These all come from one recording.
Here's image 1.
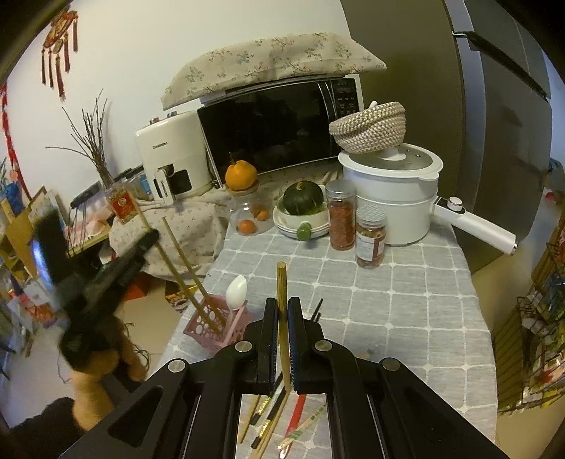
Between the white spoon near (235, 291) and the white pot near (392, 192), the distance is 0.315 meters.
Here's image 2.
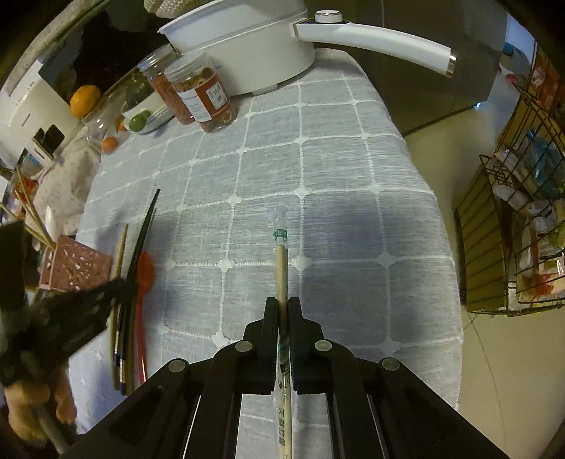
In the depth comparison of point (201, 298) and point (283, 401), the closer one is point (283, 401).
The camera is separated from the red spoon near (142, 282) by 0.214 meters.
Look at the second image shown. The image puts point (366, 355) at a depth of 0.144 meters.
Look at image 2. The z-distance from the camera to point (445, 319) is 0.135 meters.
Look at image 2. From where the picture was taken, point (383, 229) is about 0.174 meters away.
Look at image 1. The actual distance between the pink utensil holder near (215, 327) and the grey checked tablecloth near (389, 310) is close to 0.287 meters.
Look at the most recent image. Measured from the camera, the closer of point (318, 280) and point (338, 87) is point (318, 280).
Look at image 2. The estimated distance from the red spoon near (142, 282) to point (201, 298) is 0.089 meters.
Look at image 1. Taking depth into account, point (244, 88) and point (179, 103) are 0.171 meters apart.
